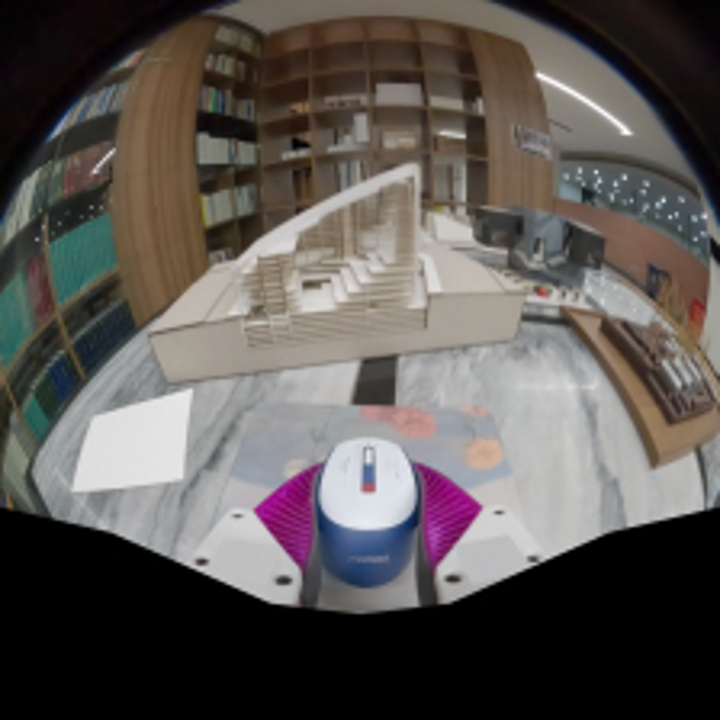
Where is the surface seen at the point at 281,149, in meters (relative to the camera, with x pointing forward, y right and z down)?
(2.523, -0.936, -2.481)

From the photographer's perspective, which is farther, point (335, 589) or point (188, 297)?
point (188, 297)

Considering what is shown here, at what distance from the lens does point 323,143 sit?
2348mm

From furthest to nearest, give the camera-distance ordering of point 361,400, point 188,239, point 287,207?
1. point 287,207
2. point 188,239
3. point 361,400

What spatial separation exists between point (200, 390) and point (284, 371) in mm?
121

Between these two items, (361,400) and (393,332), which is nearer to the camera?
(361,400)

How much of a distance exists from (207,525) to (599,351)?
0.581 m

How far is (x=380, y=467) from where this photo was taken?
0.130 metres

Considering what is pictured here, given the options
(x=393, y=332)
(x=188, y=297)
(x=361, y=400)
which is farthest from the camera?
(x=188, y=297)

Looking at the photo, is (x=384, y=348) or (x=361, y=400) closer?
(x=361, y=400)

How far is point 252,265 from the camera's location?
11.51 inches

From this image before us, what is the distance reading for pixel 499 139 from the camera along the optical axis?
170.9 cm

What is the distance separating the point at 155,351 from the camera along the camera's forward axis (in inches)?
12.29

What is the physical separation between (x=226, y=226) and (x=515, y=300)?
96.46 inches

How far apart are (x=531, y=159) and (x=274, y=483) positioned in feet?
9.965

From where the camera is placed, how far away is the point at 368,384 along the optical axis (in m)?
0.336

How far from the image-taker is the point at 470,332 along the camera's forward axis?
381mm

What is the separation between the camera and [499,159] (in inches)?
71.97

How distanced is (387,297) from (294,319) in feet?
0.382

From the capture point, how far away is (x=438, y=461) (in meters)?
0.238

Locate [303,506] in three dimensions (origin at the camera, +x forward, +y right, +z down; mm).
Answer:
(106, -24, 62)

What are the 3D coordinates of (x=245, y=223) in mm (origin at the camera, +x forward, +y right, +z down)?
(2444, -1162, -1380)

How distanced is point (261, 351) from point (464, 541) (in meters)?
0.323
